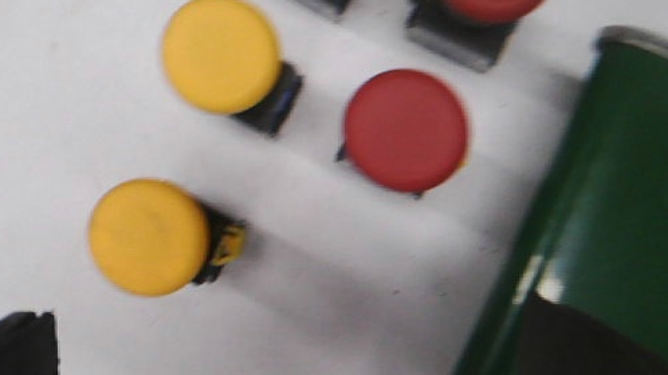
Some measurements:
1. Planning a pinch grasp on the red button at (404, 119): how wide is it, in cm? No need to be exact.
Just about 4 cm.
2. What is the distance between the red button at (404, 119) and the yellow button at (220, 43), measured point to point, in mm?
It comes to 61 mm.
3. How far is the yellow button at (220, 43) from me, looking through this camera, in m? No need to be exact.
I'd estimate 0.20 m.
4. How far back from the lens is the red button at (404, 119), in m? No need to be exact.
It's about 0.20 m away.
